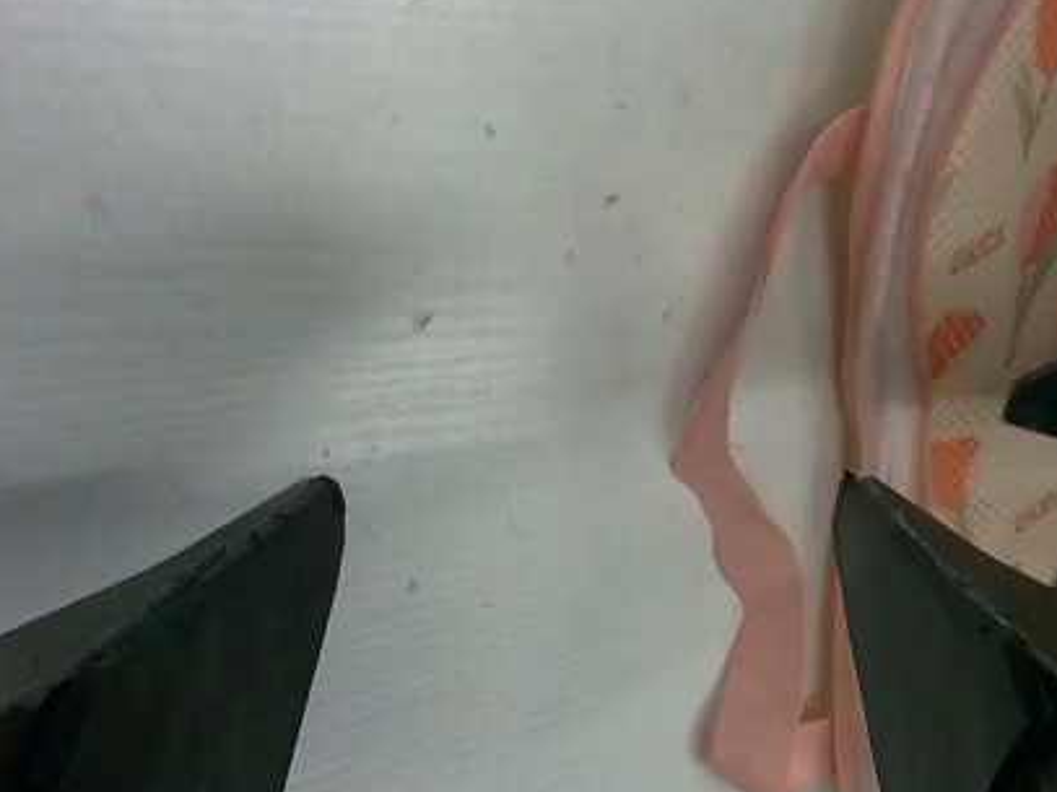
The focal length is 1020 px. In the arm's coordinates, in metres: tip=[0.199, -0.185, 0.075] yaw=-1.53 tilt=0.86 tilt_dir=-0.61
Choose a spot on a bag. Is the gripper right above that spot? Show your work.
Bag: at (1042, 149)
Spot straight below the gripper: (420, 393)
Offset right in the picture ≈ 0.154 m
Offset up in the picture ≈ 0.048 m
Picture right, in the arm's axes = (cos(yaw), sin(yaw)) = (cos(-1.53), sin(-1.53)) = (0.041, -0.999)
Picture up, in the arm's axes = (-sin(yaw), cos(yaw)) = (0.999, 0.041)
Move = offset right × picture right + offset up × picture up = 0.154 × (0.041, -0.999) + 0.048 × (0.999, 0.041) = (0.054, -0.152) m
Target = tip + move = (0.199, -0.185) + (0.054, -0.152) = (0.253, -0.337) m
Length of the move = √(0.054² + (-0.152)²) = 0.161 m
Lined up (within 0.02 m)? 0.161 ≥ 0.02, so no
